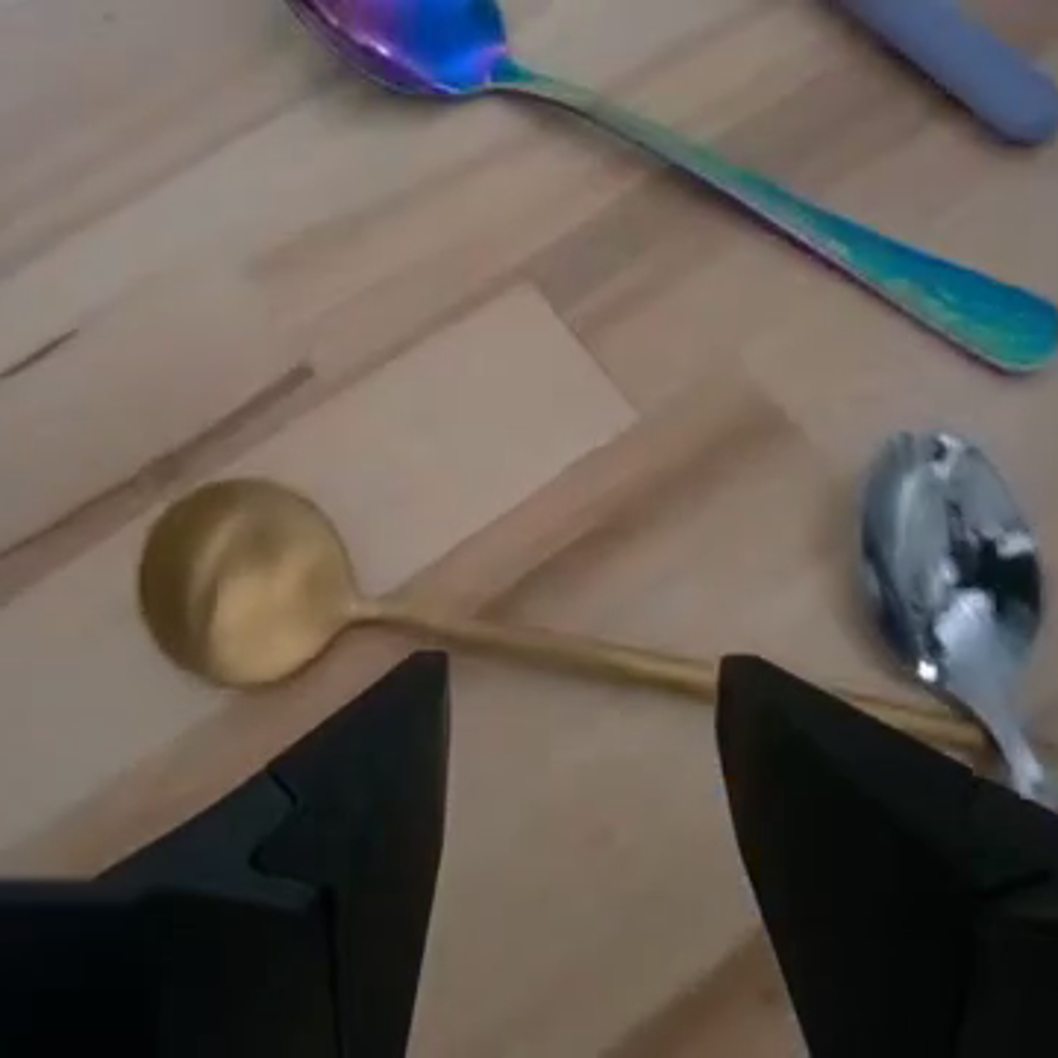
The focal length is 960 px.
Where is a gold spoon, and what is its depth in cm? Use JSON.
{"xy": [251, 598], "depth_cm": 19.0}
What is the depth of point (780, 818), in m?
0.087
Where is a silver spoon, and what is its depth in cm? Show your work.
Position in the image: (950, 545)
Opposite edges: (889, 637), (1041, 615)
Apparent size = sqrt((1041 - 889)^2 + (637 - 615)^2) = 154 px
Actual size: about 2.8 cm
Depth = focal length * actual size / apparent size = 960 * 2.8 / 154 = 17.5 cm
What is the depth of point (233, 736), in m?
0.185
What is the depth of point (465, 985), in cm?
17.3
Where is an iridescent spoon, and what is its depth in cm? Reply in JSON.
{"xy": [427, 45], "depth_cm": 21.4}
